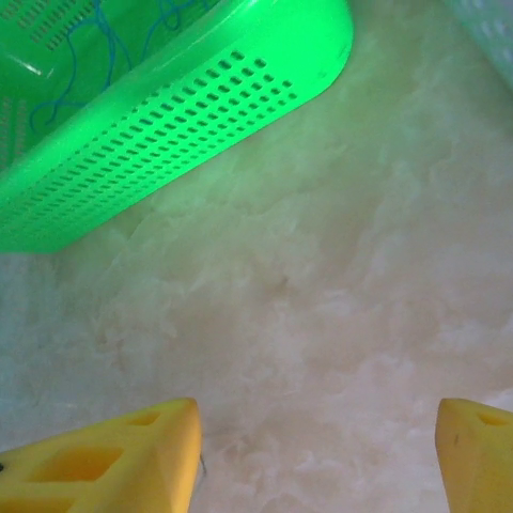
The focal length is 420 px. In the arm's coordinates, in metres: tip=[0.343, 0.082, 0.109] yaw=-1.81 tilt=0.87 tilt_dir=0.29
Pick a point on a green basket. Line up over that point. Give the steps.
Green basket: pixel (213, 74)
Spot straight below the gripper: (440, 399)
Offset right in the picture ≈ -0.069 m
Offset up in the picture ≈ 0.140 m
Picture right, in the arm's axes = (cos(yaw), sin(yaw)) = (cos(-1.81), sin(-1.81)) = (-0.237, -0.972)
Picture up, in the arm's axes = (-sin(yaw), cos(yaw)) = (0.972, -0.237)
Move = offset right × picture right + offset up × picture up = -0.069 × (-0.237, -0.972) + 0.140 × (0.972, -0.237) = (0.152, 0.034) m
Goal = tip + move = (0.343, 0.082) + (0.152, 0.034) = (0.495, 0.116) m
Length of the move = √(0.152² + 0.034²) = 0.156 m
Lined up already (within 0.02 m)? 0.156 ≥ 0.02, so no
